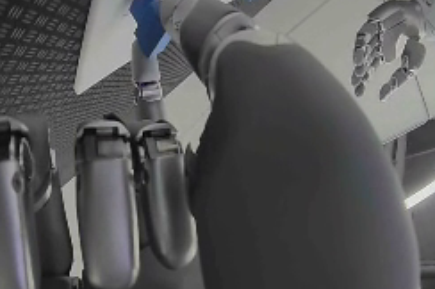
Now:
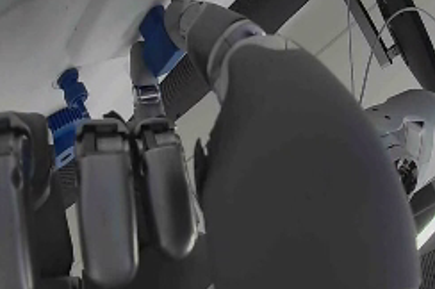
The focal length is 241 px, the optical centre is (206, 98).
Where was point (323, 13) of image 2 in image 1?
out of view
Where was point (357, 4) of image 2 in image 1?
out of view
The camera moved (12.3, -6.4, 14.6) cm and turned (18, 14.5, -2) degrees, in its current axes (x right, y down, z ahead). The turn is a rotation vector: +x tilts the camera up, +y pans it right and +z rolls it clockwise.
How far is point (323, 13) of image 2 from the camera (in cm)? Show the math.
Same point in image 1: out of view, so can't triangulate
Estimated depth ≈ 118.9 cm
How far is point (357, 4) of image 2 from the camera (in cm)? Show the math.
Same point in image 1: out of view, so can't triangulate
Estimated depth ≈ 70.6 cm
